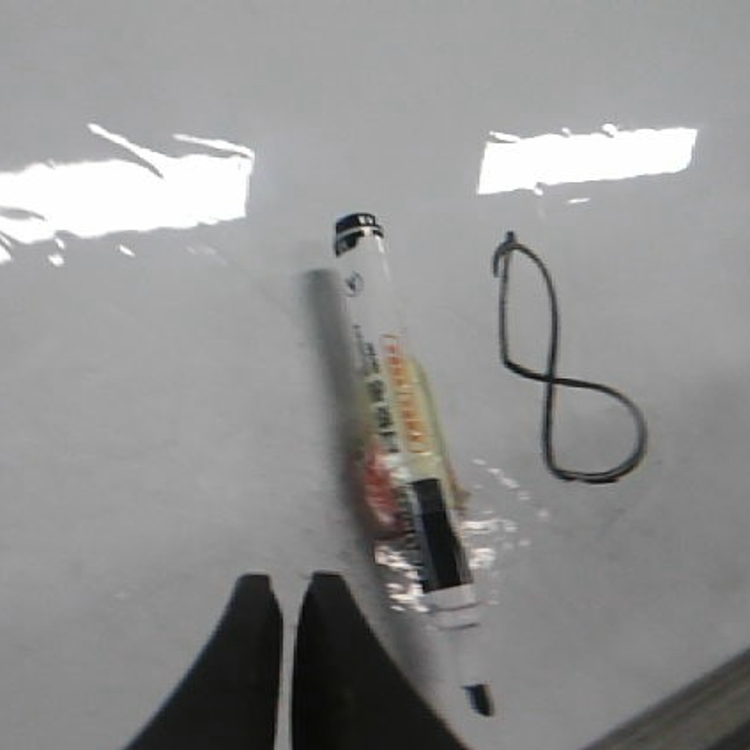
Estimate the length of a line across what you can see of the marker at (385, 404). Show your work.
Physical size ~ 13.5 cm
Edges: (334, 236), (480, 711)
Size in the image = sqrt((480 - 334)**2 + (711 - 236)**2) = 497 px
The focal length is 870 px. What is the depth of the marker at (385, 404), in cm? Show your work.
Depth = focal length * physical size / size in the image = 870 * 13.5 / 497 = 23.6 cm
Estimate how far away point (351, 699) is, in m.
0.082
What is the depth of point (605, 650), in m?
0.263
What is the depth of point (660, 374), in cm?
32.9
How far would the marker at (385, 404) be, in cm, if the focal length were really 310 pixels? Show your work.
Depth = focal length * physical size / size in the image = 310 * 13.5 / 497 = 8.4 cm
